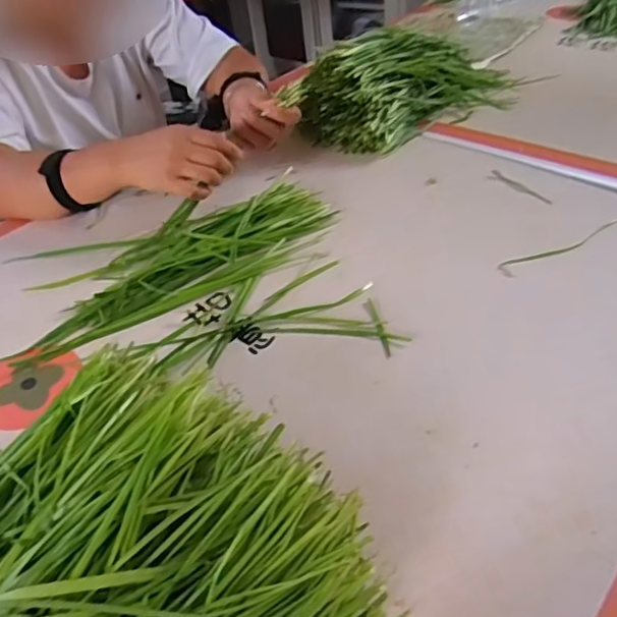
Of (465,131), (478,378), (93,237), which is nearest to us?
(478,378)

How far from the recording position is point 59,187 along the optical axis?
0.708 meters

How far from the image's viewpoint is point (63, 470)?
394 millimetres

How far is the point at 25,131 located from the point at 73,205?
22.0 centimetres

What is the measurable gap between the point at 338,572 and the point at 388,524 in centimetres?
7.1

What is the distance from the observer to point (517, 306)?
0.547m

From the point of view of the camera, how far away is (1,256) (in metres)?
0.702

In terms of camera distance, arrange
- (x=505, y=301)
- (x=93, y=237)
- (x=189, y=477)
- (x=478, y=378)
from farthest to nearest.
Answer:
(x=93, y=237)
(x=505, y=301)
(x=478, y=378)
(x=189, y=477)

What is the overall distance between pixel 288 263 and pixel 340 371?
0.155m

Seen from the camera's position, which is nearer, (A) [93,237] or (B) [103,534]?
(B) [103,534]

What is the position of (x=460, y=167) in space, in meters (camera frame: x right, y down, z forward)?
(0.188, -0.174, 0.728)

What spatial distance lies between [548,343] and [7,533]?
1.429 feet

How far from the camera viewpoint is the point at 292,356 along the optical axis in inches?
20.87

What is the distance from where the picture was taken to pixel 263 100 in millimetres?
727

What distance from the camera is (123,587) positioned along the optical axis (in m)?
0.329

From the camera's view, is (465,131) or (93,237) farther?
(465,131)

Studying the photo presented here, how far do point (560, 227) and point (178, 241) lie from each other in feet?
1.338

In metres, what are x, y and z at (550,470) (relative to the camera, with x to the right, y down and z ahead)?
(0.173, 0.116, 0.422)

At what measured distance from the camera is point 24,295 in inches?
24.72

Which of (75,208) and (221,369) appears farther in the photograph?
(75,208)

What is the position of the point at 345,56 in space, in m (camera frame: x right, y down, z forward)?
(0.049, -0.332, 0.777)

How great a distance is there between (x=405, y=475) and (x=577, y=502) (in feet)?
0.383

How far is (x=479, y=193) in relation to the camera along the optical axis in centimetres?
68.6
